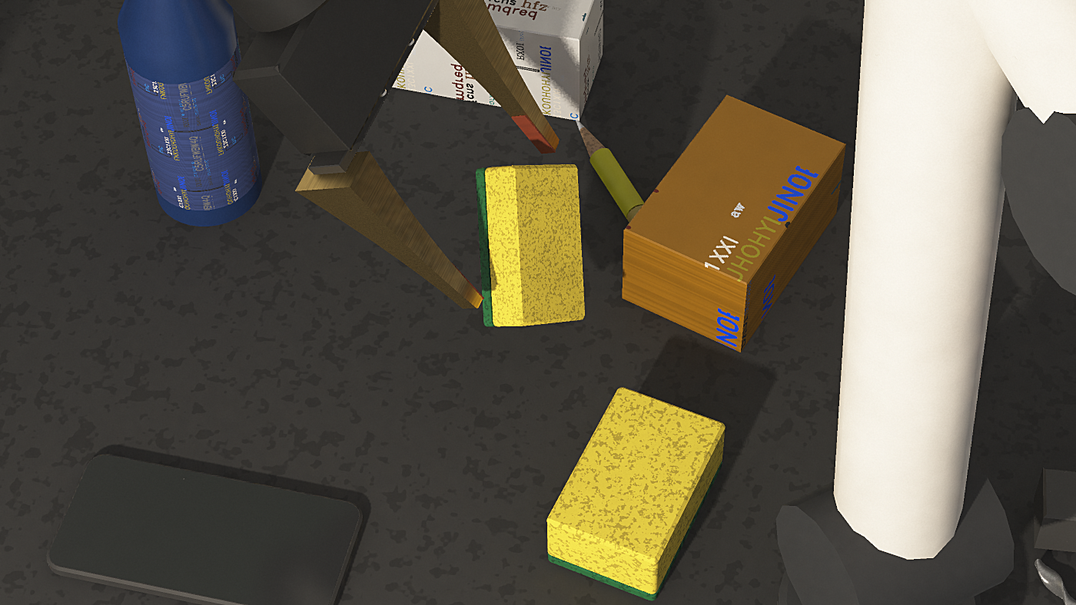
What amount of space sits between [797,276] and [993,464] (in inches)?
6.59

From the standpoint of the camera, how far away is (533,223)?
1171mm

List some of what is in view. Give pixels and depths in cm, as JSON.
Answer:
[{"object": "phone", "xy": [203, 536], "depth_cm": 117.1}, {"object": "sponge", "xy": [635, 493], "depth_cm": 114.6}]

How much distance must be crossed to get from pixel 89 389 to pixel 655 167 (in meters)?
0.369

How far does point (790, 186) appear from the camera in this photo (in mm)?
1247

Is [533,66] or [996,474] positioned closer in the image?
[996,474]

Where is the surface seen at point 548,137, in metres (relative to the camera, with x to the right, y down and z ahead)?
(0.006, -0.091, 1.195)

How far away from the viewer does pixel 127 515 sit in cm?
118.0

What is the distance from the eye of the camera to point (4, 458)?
3.985ft

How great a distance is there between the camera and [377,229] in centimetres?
109.7

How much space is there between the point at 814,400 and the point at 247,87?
1.253ft

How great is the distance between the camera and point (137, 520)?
117.8 cm

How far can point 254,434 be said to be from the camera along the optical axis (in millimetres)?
1222

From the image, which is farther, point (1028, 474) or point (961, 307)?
point (1028, 474)

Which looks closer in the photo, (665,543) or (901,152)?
(901,152)

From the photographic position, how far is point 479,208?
1.177 m

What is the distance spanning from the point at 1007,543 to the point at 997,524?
0.46 inches

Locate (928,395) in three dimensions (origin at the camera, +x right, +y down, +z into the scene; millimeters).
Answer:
(168, 40, 937)
